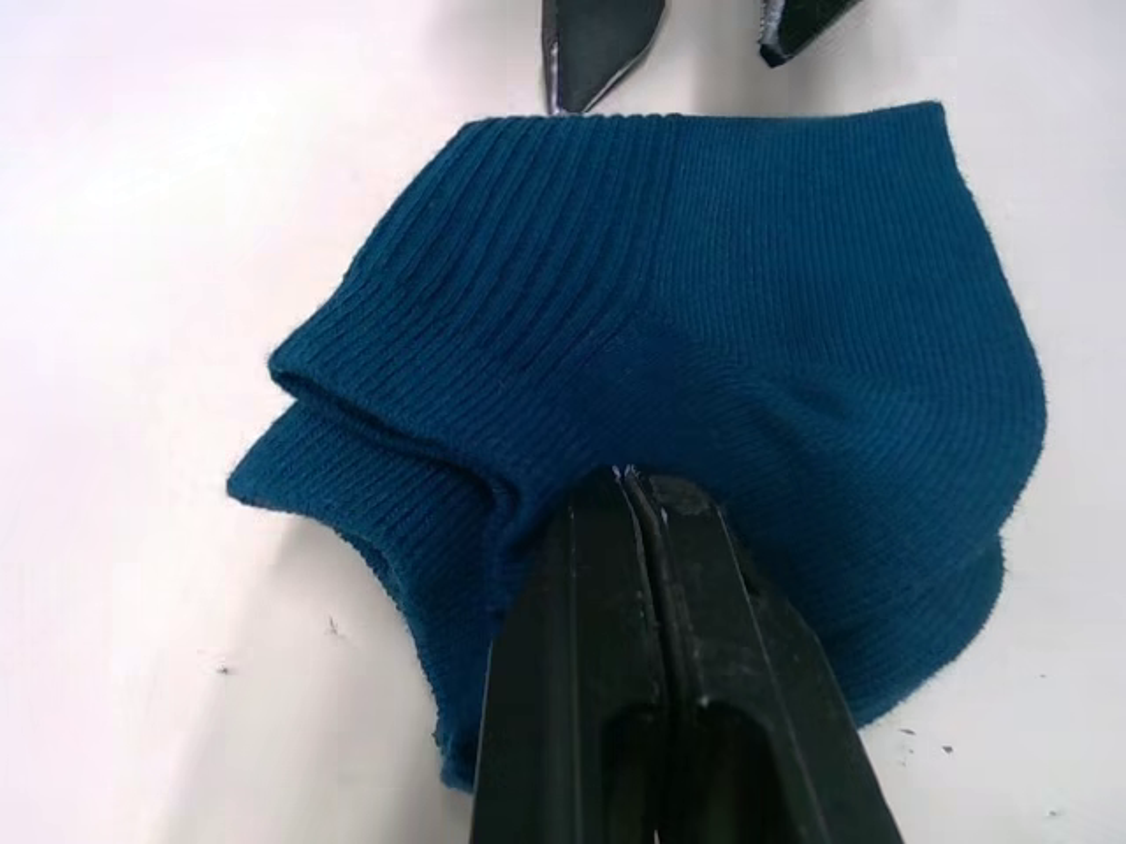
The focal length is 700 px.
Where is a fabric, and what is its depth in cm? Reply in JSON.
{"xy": [757, 308], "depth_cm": 10.4}
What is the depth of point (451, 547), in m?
0.090
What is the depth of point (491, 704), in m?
0.060
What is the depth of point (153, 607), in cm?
11.0
